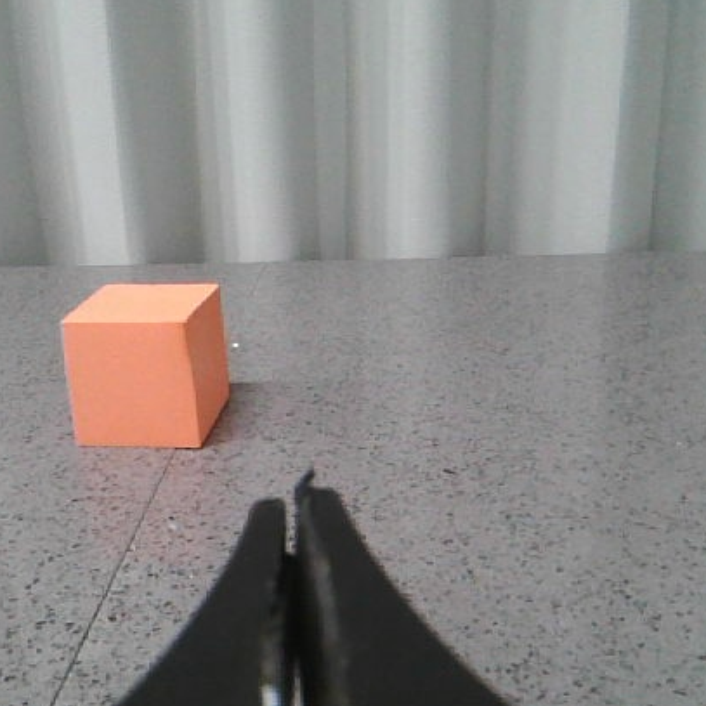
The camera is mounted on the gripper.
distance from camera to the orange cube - 0.38 m
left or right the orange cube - Left
